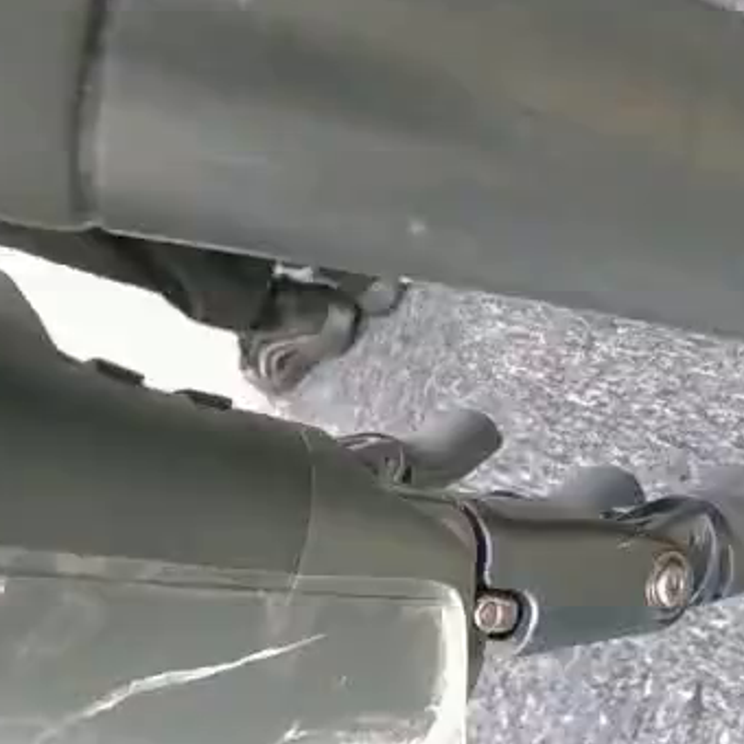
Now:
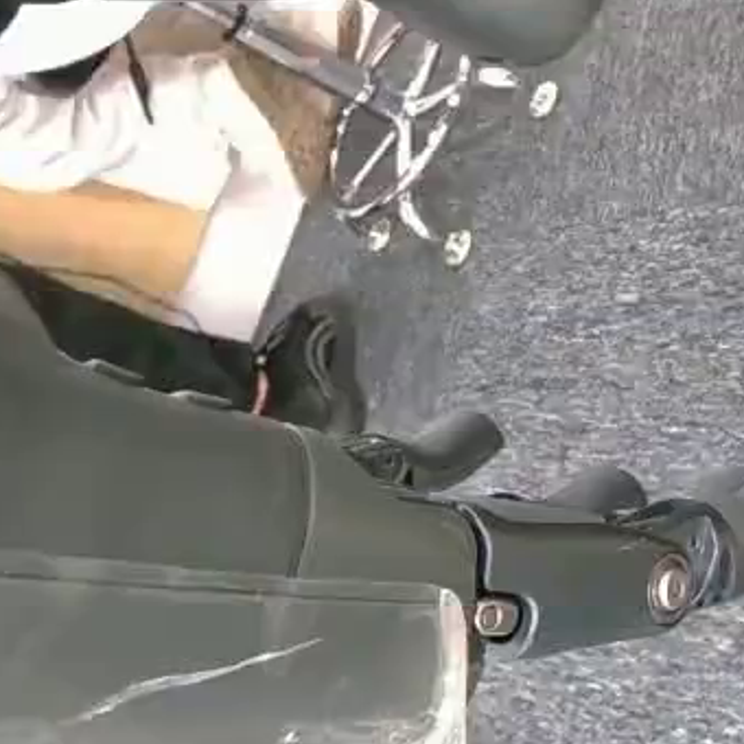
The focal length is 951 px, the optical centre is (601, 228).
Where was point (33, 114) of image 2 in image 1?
out of view
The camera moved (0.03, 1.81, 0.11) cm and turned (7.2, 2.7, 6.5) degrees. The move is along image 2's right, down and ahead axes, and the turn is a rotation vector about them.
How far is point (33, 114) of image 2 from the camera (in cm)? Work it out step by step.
In image 1: out of view, so can't triangulate
Depth by eye ~ 125.8 cm
